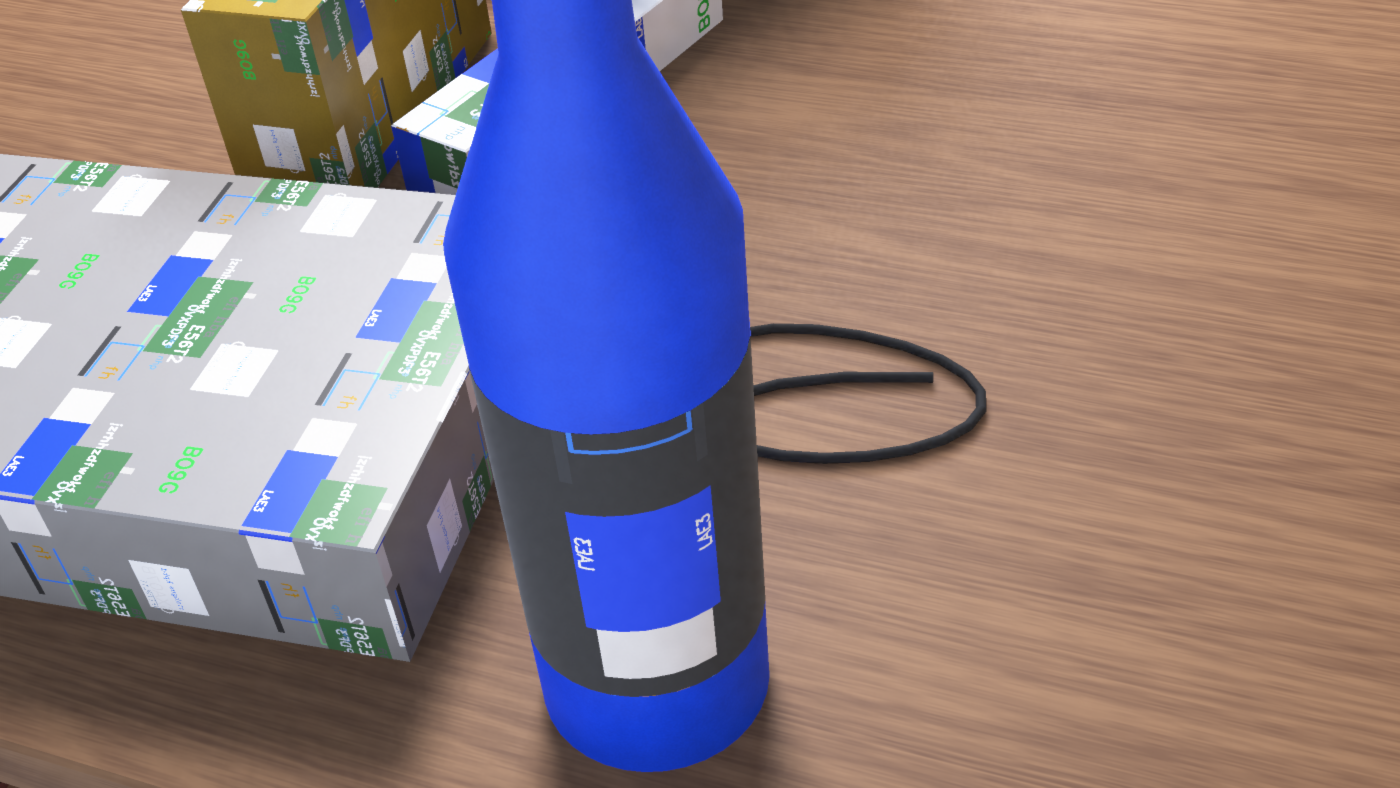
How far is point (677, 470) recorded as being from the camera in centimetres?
39.7

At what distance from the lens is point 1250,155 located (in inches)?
27.76

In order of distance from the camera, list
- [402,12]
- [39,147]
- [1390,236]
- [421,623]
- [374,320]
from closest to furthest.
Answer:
[421,623], [374,320], [1390,236], [402,12], [39,147]

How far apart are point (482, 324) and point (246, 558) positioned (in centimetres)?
17.7

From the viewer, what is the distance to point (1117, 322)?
62.6 centimetres

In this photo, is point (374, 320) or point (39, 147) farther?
point (39, 147)

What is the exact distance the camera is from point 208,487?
0.51 m

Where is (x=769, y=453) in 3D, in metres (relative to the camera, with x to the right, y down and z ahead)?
(0.026, 0.023, 0.579)

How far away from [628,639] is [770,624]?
9.7 cm

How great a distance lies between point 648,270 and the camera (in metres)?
0.36

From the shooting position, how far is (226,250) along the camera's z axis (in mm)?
605

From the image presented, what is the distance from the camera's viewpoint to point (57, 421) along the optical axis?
0.54 meters

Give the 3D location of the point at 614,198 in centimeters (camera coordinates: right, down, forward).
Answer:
(-2.0, -4.5, 34.9)

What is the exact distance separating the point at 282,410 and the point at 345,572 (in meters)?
0.07

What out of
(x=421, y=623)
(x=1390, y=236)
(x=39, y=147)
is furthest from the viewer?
(x=39, y=147)

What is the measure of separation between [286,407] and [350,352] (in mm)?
33

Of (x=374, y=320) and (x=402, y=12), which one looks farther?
(x=402, y=12)

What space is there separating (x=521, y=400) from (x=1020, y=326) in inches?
11.99

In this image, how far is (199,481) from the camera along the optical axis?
51.1cm

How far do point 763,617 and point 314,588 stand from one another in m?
0.15

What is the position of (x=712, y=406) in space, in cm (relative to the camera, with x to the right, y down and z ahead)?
(0.3, 0.3, 39.1)

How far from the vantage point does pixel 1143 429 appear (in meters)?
0.58

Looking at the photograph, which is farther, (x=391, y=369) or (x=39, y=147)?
(x=39, y=147)
